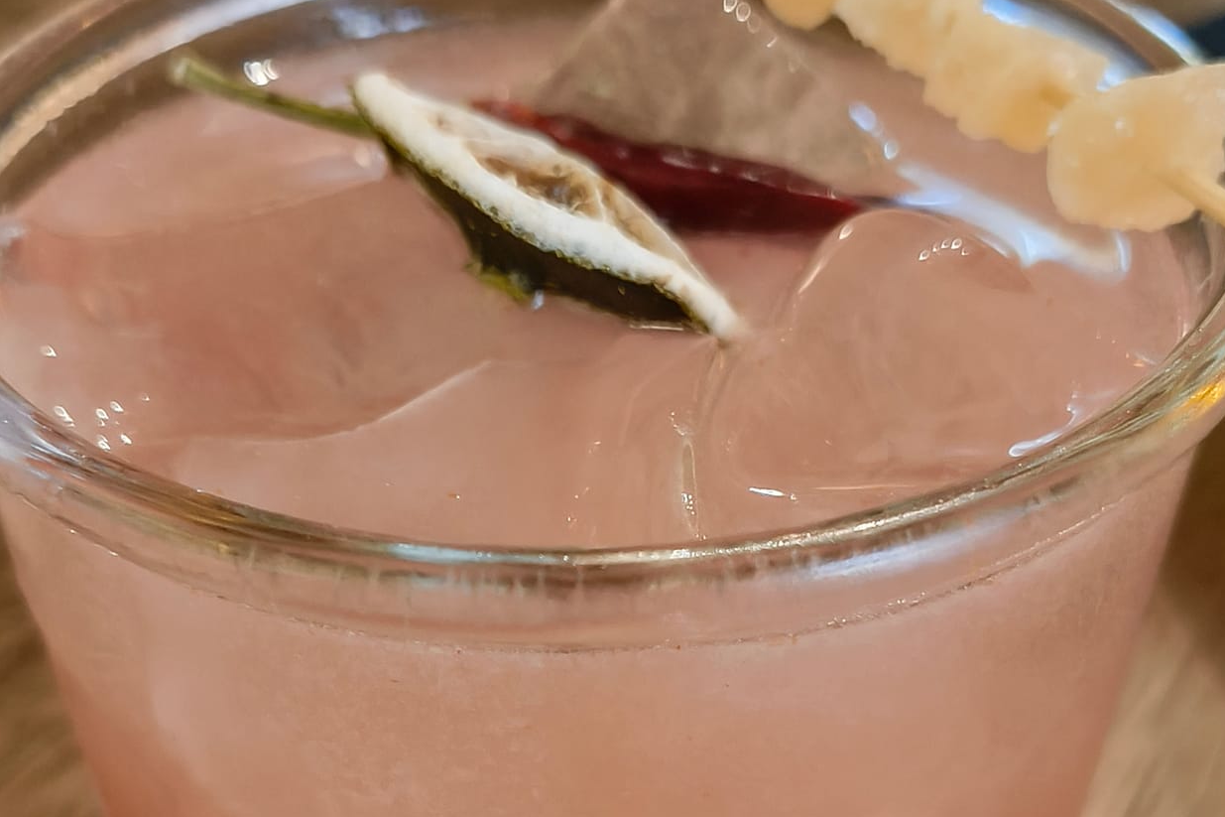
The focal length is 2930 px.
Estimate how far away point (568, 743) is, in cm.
16.2
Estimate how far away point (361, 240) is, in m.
0.191
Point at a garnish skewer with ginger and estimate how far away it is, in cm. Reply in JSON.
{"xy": [1002, 64], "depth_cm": 18.5}
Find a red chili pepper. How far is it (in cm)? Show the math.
Location: (691, 180)
Opposite edges: (475, 105), (881, 205)
Apparent size = sqrt((881 - 475)**2 + (205 - 105)**2) = 418 px
Physical size ~ 2.8 cm
Depth = focal length * physical size / apparent size = 2930 * 2.8 / 418 = 19.6 cm
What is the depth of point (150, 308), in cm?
18.8
